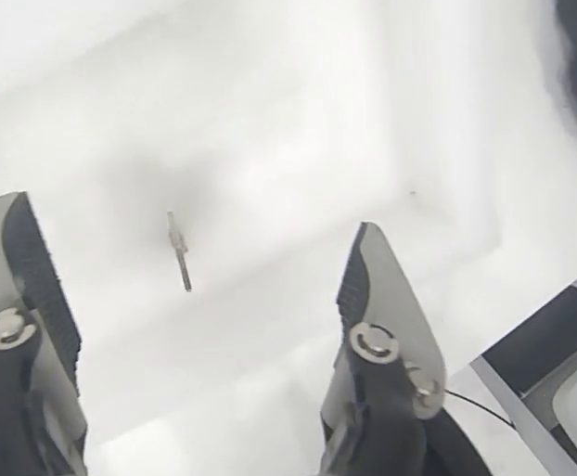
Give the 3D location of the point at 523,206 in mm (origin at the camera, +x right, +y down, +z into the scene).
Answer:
(130, -18, 276)

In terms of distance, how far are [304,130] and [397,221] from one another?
0.203 ft

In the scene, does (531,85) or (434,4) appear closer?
(434,4)

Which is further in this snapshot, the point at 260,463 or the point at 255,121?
the point at 260,463

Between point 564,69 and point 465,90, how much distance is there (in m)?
0.090

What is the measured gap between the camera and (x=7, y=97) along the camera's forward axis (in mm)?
126

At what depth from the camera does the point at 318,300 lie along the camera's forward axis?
0.187m

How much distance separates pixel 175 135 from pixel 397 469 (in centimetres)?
12.2

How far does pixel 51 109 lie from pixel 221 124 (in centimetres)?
6.0

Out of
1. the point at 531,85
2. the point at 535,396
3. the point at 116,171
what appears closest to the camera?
the point at 116,171

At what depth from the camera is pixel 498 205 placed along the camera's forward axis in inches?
10.51

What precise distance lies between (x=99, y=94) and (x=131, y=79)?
0.039 ft

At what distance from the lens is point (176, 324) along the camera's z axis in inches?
7.47

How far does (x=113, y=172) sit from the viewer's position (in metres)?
0.152

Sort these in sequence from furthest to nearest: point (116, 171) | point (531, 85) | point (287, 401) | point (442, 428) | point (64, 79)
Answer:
point (287, 401)
point (531, 85)
point (116, 171)
point (64, 79)
point (442, 428)

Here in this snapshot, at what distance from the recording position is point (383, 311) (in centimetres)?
10.7

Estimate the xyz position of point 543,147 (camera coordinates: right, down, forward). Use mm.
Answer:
(132, -48, 257)

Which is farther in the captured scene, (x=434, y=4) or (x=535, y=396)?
(x=535, y=396)

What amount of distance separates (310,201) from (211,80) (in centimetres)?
6.8

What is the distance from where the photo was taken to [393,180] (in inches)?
7.99

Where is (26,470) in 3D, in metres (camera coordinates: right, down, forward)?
(-0.040, 0.036, 0.062)

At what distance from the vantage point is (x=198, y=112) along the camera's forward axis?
0.506 feet

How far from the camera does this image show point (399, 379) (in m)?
0.089
